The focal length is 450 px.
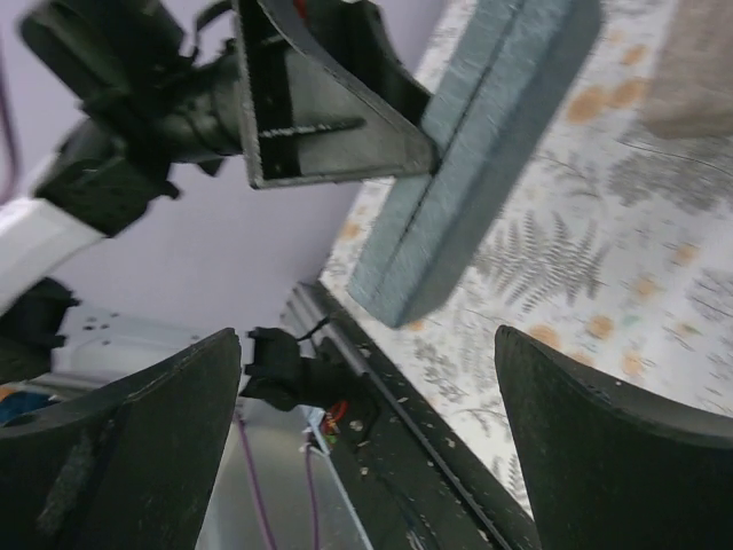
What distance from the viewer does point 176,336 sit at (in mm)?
508

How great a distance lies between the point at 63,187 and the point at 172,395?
0.854 feet

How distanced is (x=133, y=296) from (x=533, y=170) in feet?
2.212

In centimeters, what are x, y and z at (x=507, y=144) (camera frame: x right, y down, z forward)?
(5.3, -5.2, 17.3)

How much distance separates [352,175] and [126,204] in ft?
0.605

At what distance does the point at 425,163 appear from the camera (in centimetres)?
18.4

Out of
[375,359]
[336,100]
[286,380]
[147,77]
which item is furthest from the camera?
[375,359]

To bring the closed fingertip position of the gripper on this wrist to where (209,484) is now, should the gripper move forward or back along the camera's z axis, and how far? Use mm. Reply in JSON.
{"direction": "back", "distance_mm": 31}

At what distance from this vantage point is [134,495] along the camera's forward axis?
0.082m

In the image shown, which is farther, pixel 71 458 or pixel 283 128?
pixel 283 128

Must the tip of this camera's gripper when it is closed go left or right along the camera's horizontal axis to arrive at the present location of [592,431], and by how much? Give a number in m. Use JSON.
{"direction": "right", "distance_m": 0.044}

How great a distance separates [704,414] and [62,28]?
0.986 ft

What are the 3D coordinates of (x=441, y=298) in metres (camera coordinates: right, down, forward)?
(0.035, 0.009, 0.221)

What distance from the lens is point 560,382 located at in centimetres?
9.7

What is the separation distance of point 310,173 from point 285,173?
0.012 metres

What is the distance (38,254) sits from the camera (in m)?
0.335

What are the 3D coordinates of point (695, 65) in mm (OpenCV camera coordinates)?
(230, -151, 314)

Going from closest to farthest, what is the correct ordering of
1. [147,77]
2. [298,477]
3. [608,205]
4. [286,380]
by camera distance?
[147,77]
[608,205]
[286,380]
[298,477]

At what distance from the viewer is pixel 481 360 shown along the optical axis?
43.8 centimetres

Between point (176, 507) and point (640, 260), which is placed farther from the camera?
point (640, 260)

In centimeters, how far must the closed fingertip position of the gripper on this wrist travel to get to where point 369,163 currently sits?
8.4

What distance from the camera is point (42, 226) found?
0.313 meters

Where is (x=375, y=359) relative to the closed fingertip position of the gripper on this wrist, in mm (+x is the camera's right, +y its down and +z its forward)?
(7, 84, 438)

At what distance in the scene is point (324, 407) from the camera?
0.605m

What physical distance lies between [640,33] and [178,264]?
28.53 inches

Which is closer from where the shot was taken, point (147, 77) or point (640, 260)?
point (147, 77)

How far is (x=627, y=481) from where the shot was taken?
72 mm
